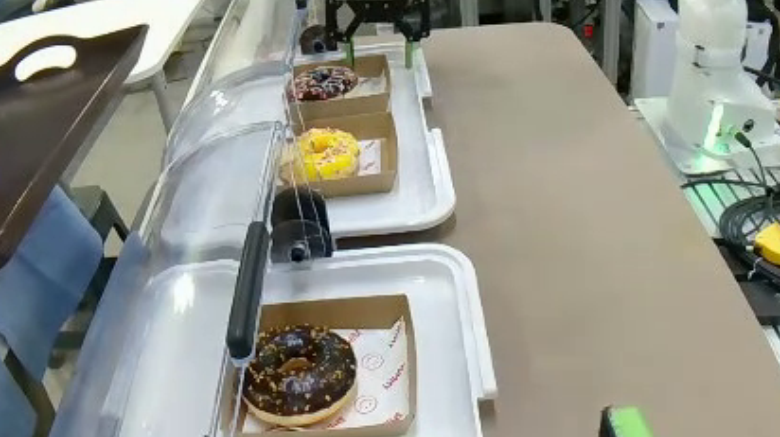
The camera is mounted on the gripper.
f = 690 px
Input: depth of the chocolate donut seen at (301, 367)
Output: The depth is 519 millimeters.
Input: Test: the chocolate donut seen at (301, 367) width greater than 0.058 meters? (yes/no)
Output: yes
